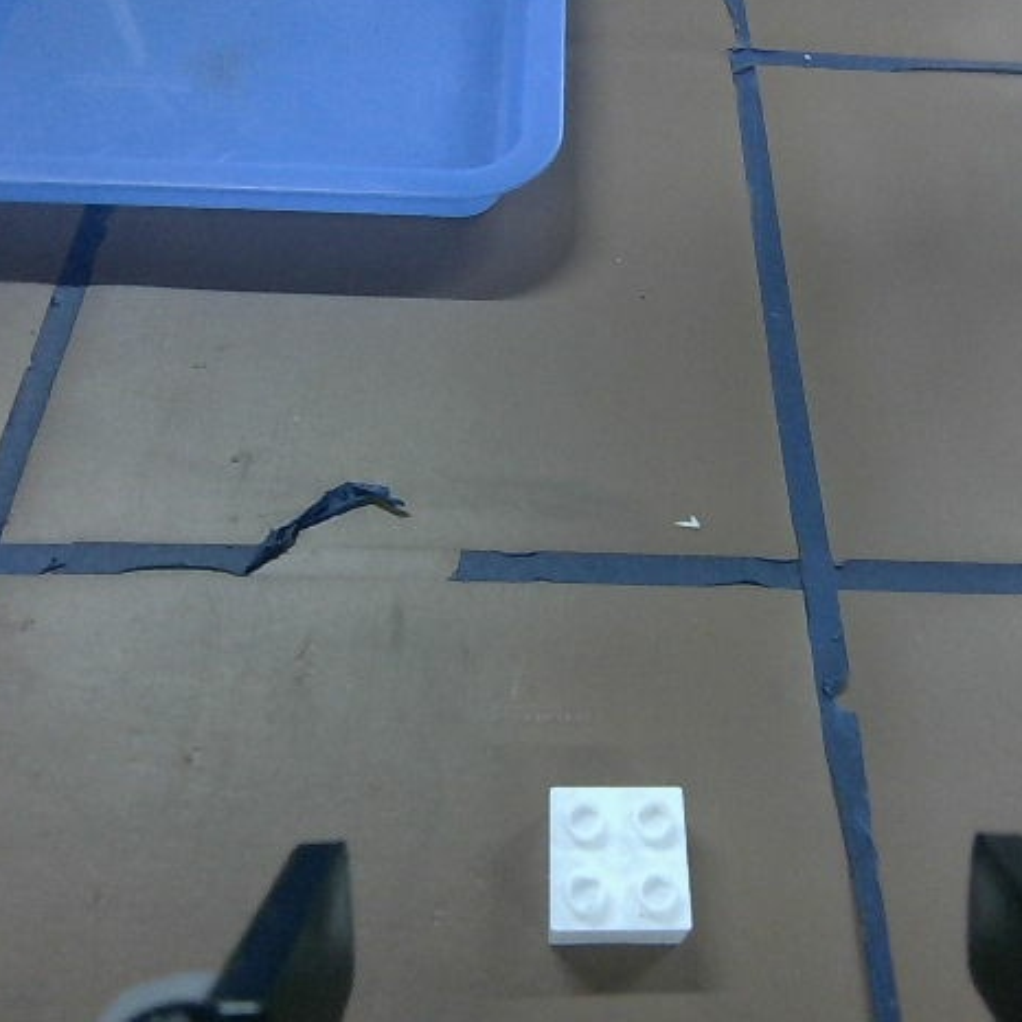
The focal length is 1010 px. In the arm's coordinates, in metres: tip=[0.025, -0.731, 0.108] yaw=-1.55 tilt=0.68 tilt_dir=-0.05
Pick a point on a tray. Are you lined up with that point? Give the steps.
Tray: at (378, 91)
Going straight down, the gripper lands at: (613, 965)
Offset right in the picture ≈ -0.083 m
Offset up in the picture ≈ 0.317 m
Picture right, in the arm's axes = (cos(yaw), sin(yaw)) = (cos(-1.55), sin(-1.55)) = (0.021, -1.000)
Picture up, in the arm's axes = (-sin(yaw), cos(yaw)) = (1.000, 0.021)
Move = offset right * picture right + offset up * picture up = -0.083 * (0.021, -1.000) + 0.317 * (1.000, 0.021) = (0.315, 0.090) m
Target = tip + move = (0.025, -0.731) + (0.315, 0.090) = (0.340, -0.641) m
Distance to move = sqrt(0.315^2 + 0.090^2) = 0.328 m
Lined up (within 0.02 m)? 0.328 >= 0.02, so no
